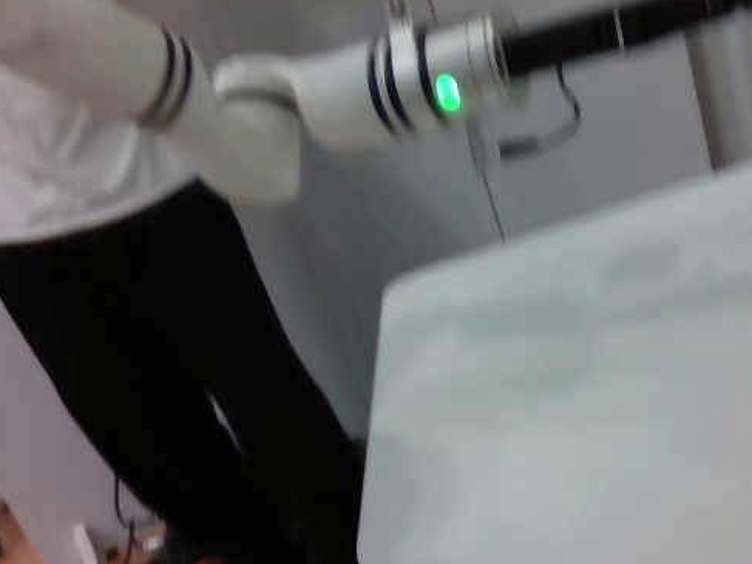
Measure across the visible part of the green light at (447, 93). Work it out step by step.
Real span ≈ 2.3 cm
Edge pixels: (443, 74), (452, 111)
Apparent span = √((452 − 443)² + (111 − 74)²) = 38 px
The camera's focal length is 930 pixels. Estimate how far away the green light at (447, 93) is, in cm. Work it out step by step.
Distance = focal length × real span / apparent span = 930 × 2.3 / 38 = 56.3 cm
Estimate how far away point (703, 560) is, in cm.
41.9
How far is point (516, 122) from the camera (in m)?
1.421
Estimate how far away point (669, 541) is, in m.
0.435
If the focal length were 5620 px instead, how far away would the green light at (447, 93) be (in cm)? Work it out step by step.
Distance = focal length × real span / apparent span = 5620 × 2.3 / 38 = 340.2 cm
